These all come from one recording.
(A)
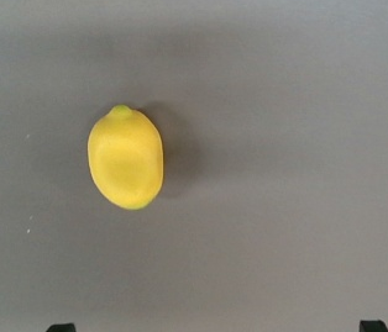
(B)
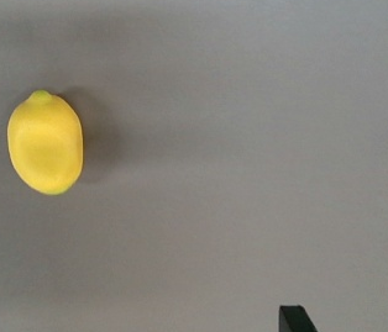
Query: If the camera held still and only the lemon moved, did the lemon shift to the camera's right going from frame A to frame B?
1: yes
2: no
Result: 2
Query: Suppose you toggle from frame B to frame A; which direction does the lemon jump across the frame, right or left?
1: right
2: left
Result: 1
